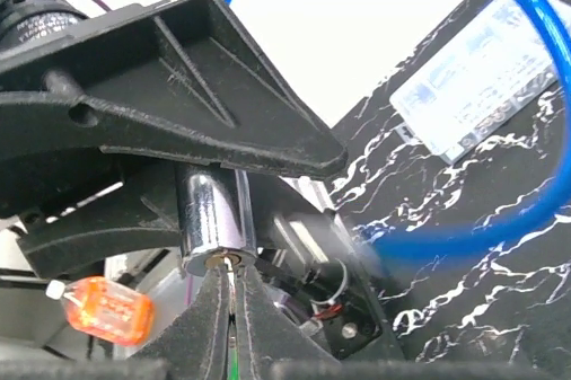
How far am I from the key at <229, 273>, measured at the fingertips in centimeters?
1.5 cm
